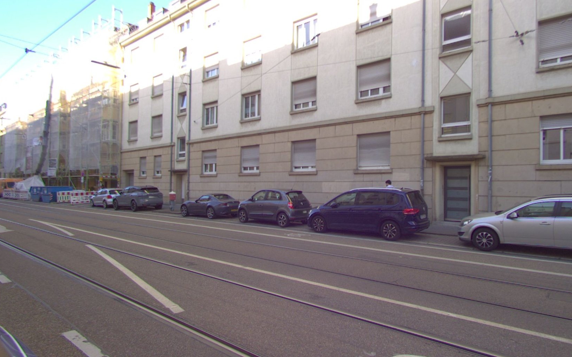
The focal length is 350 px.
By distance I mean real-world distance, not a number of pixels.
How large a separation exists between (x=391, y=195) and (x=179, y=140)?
1980 centimetres

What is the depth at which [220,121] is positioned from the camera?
23.3 meters

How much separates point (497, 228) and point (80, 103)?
124 ft

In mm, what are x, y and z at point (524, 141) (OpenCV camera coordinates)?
(8311, -1273, 11849)

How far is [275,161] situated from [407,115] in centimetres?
783

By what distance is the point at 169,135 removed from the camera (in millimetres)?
27506

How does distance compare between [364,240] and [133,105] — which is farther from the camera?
[133,105]

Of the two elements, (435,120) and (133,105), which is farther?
(133,105)

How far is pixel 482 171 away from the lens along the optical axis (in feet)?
41.7

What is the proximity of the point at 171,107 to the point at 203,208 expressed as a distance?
41.0 ft

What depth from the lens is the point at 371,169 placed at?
15.7 meters

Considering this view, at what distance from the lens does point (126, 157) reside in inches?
1269

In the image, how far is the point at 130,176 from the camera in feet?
108

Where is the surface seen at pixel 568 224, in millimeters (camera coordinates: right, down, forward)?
(6683, 1055, 7997)

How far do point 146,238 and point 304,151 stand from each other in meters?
10.5

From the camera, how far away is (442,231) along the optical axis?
1203 centimetres

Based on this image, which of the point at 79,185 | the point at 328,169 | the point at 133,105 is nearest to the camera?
the point at 328,169

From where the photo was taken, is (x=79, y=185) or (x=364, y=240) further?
(x=79, y=185)

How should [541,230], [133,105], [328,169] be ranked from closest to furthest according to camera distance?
[541,230] < [328,169] < [133,105]

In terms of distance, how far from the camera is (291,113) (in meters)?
19.0

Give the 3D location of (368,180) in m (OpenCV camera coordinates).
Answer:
(3.77, 0.07, 15.86)

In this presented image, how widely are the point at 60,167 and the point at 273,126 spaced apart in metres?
29.8

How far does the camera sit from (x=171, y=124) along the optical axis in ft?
89.2
